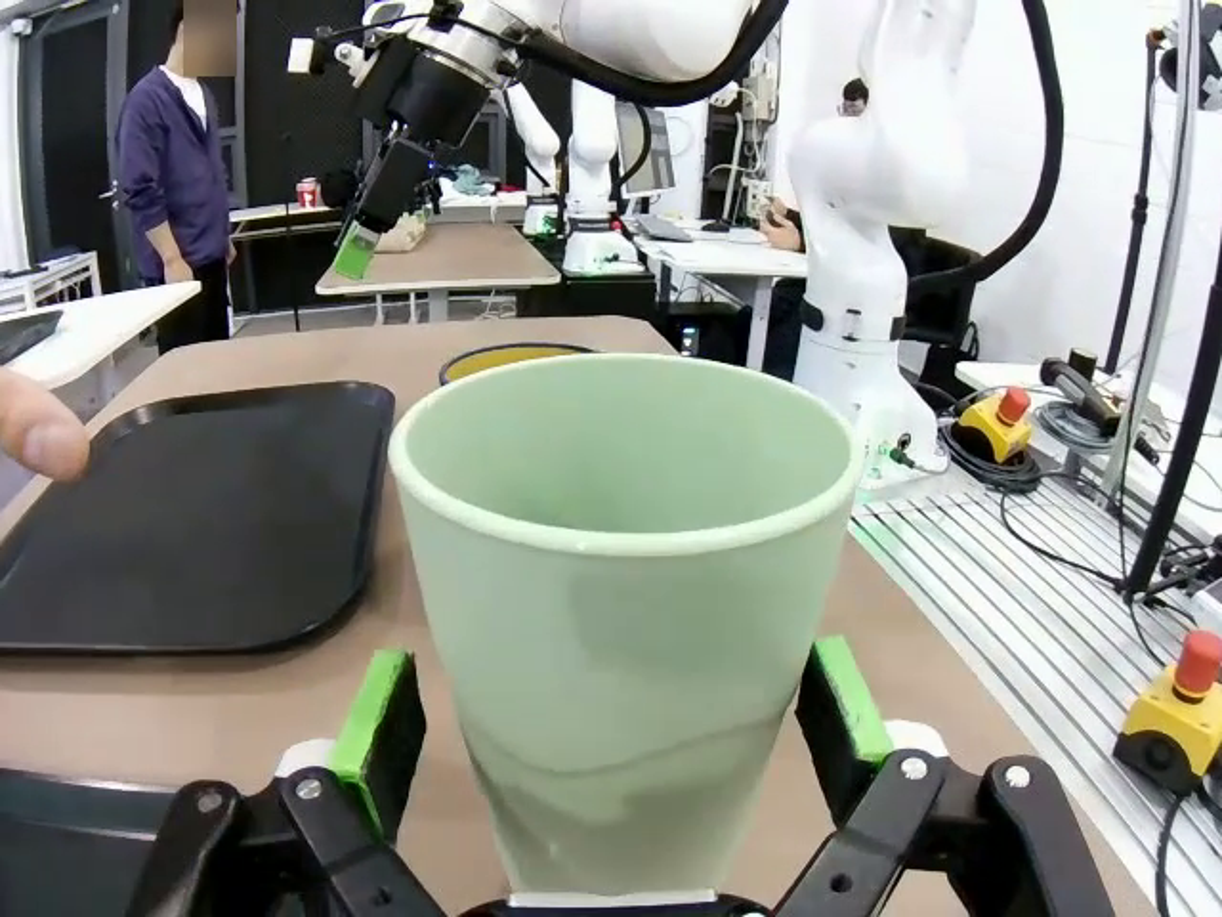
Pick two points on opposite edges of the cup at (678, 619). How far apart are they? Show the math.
Real size ≈ 6.2 cm
Opposite edges: (432, 633), (821, 612)
Size in the image = √((821 - 432)² + (633 - 612)²) = 390 px
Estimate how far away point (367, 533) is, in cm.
36.1
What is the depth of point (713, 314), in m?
2.494
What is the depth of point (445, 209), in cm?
338.7
